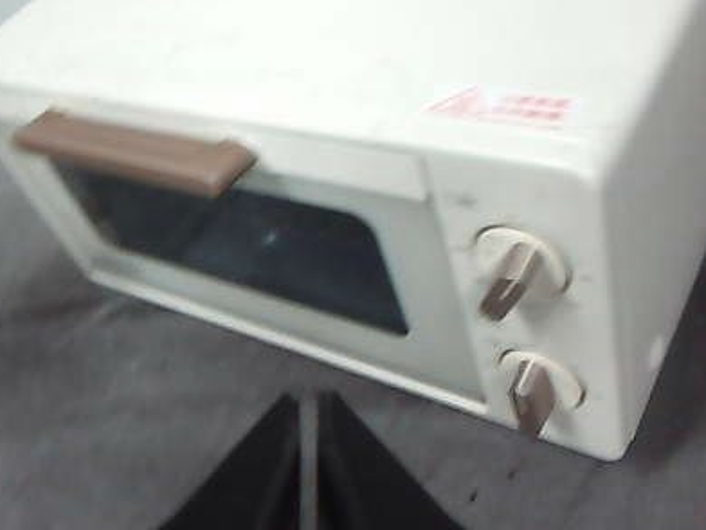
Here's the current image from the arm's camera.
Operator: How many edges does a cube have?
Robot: A cube has 12 edges.
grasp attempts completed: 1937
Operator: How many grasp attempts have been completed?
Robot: 1937 grasp attempts
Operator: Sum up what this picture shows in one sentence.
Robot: A white toaster oven with a brown handle and two knobs sits on a dark grey cloth-like surface, seen from a gripper camera.
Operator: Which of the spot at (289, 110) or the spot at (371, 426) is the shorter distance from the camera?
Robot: the spot at (289, 110)
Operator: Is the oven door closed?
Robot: Yes, it's closed.
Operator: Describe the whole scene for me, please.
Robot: A small white oven with a dark window fills most of the view, tilted across the frame on a dark grey surface. It has a brown door handle on the left and two knobs stacked on the right of its front. Dark gripper fingers show at the bottom edge, and the image is a bit blurry.
